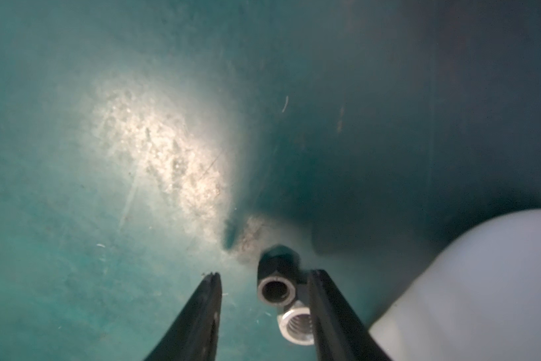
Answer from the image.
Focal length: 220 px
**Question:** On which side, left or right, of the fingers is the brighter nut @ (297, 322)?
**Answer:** In this image, the brighter nut @ (297, 322) sits on the gripper's right.

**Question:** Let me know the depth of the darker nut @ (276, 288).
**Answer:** The z-distance from the camera to the darker nut @ (276, 288) is 104 millimetres.

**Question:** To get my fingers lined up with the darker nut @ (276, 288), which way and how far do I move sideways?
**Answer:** The lateral shift required before the jaws line up with the darker nut @ (276, 288) is 8 millimetres to the right.

